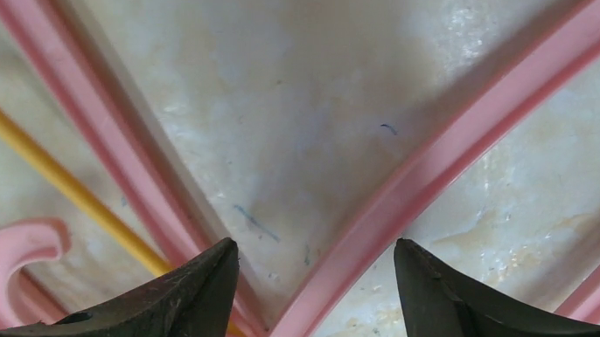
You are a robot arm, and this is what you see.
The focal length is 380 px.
Prompt: What lateral correction lines the TCP up with the pink hook at pixel (32, 241)?
Response: Probably 4.1 inches left.

